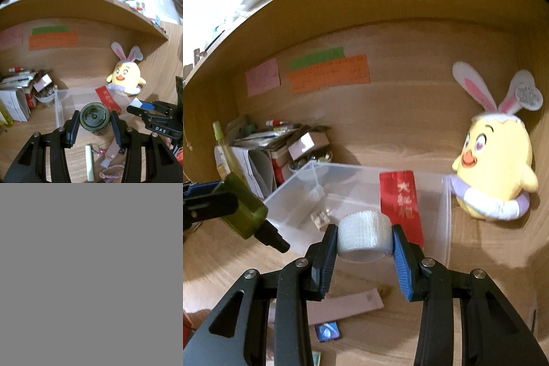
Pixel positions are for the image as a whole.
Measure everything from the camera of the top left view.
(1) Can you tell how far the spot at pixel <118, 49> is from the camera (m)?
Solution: 0.376 meters
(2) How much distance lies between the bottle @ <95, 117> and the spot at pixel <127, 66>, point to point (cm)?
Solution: 33.8 centimeters
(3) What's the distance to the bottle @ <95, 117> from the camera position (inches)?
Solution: 4.2 inches
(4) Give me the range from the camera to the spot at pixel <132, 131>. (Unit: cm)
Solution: 6.8 centimeters
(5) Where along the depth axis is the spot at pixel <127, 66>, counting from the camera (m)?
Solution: 0.364 meters
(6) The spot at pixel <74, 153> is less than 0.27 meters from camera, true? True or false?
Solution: true
